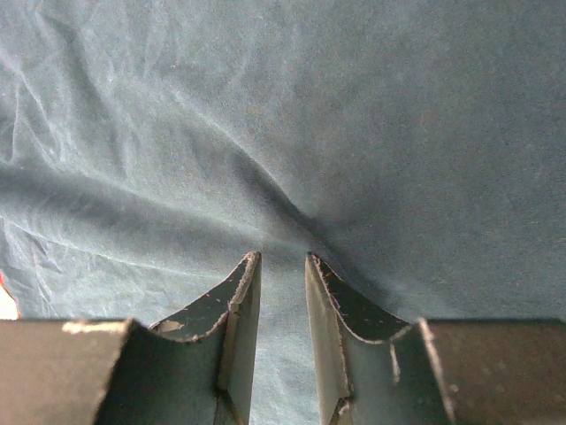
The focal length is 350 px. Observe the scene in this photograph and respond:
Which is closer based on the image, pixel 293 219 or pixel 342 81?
pixel 342 81

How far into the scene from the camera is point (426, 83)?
104mm

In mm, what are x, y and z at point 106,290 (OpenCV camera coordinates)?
(-126, 52, 240)

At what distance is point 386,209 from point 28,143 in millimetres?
243

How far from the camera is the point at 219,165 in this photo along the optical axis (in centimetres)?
15.2

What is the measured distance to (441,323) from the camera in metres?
0.034

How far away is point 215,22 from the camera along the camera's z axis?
0.435 feet

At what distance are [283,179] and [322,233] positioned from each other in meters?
0.026

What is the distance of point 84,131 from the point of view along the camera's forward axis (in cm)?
19.3

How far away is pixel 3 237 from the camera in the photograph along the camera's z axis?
0.302 m

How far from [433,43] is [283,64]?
49 mm

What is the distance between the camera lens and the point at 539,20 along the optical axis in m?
0.088

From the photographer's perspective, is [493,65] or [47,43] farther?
[47,43]

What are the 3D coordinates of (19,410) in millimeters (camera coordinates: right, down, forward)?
(-23, 17, 29)

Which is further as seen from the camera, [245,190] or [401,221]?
[245,190]

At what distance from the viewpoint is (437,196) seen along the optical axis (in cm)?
11.2

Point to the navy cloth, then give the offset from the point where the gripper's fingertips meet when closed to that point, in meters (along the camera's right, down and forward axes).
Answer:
(354, 115), offset (0.024, -0.053, -0.034)
